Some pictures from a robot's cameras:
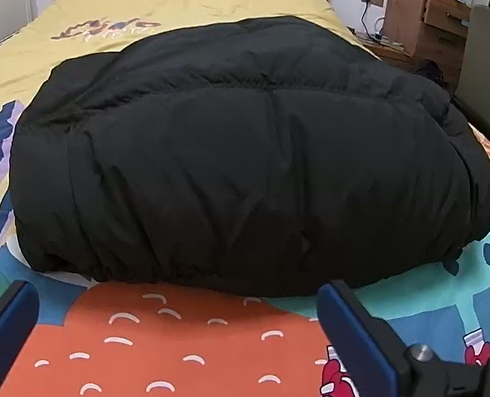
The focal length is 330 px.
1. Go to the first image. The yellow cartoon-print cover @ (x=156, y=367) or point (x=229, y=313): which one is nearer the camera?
the yellow cartoon-print cover @ (x=156, y=367)
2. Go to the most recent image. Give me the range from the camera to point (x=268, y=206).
25.7 cm
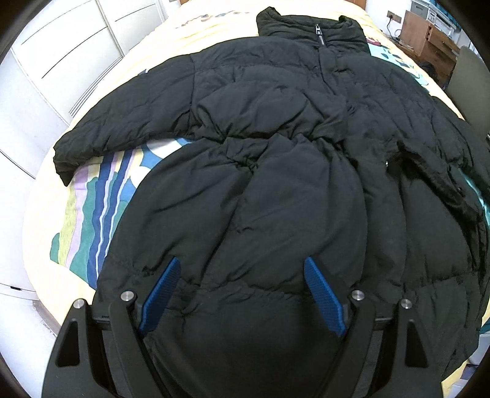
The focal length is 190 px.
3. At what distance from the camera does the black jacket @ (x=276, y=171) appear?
16.3 cm
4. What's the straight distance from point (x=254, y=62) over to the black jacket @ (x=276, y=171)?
23.4 cm
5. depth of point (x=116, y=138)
23.0 cm
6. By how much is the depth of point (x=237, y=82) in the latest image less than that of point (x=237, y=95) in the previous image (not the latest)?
7.2 cm
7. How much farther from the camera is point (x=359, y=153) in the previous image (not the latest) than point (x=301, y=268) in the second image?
15.6 cm
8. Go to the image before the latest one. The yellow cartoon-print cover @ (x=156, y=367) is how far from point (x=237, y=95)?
24.2 cm
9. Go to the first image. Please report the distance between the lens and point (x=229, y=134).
26.5 cm
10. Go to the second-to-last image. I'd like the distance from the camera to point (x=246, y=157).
26.0 cm
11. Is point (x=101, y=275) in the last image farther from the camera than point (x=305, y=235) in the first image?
no
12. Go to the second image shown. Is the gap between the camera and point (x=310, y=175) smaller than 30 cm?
yes
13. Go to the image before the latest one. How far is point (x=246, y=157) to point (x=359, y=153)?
10.1 cm
